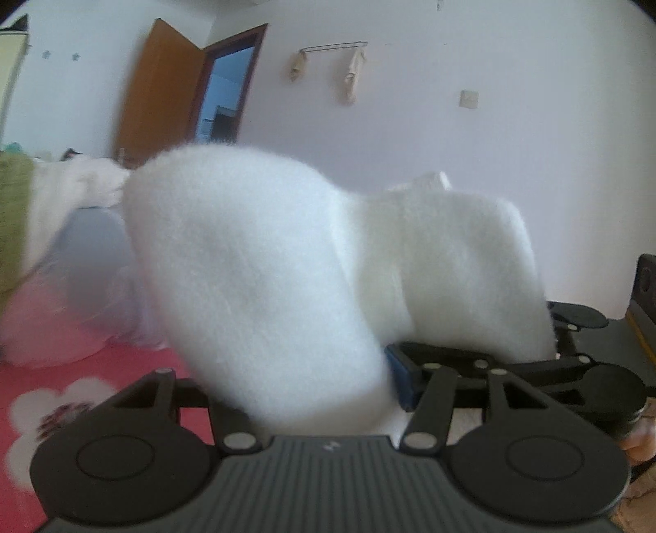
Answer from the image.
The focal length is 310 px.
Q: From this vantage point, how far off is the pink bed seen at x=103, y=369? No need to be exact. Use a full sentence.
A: The camera is separated from the pink bed seen at x=103, y=369 by 41 cm.
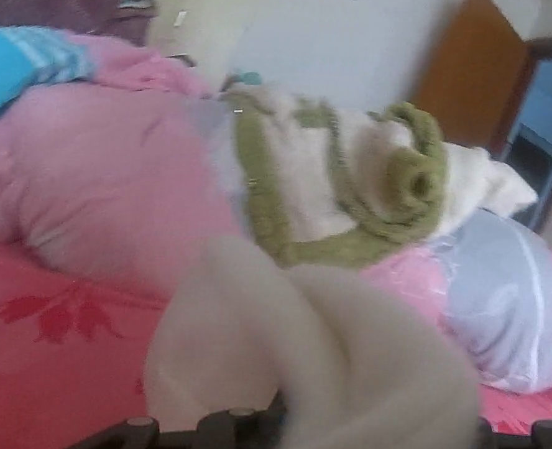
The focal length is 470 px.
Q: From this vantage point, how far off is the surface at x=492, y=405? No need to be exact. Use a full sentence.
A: The camera is separated from the surface at x=492, y=405 by 63 cm.
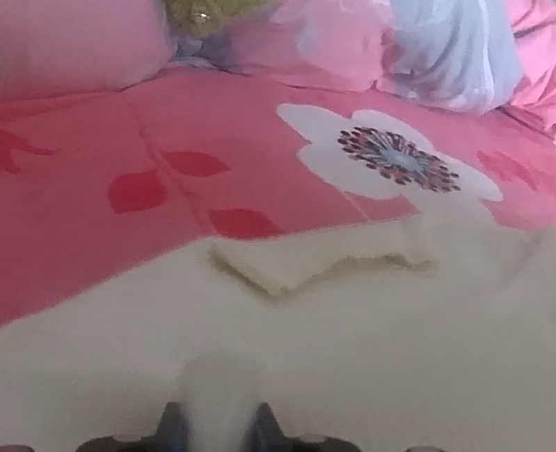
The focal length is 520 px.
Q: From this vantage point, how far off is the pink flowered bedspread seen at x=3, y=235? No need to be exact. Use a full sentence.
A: The camera is separated from the pink flowered bedspread seen at x=3, y=235 by 27 cm.
